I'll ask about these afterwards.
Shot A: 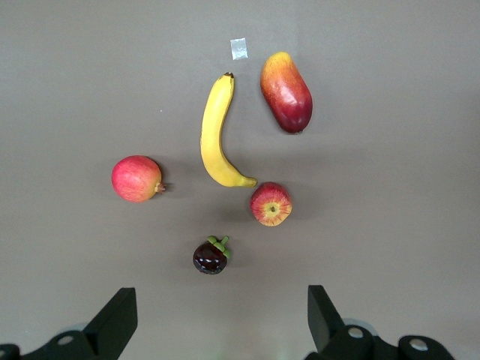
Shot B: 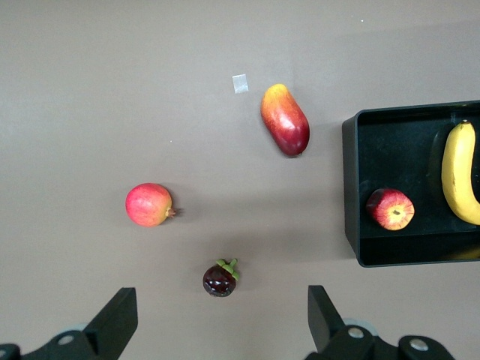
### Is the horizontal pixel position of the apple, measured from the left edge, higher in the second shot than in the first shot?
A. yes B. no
A. yes

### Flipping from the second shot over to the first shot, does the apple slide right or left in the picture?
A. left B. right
A. left

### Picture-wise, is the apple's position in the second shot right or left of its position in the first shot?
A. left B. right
B. right

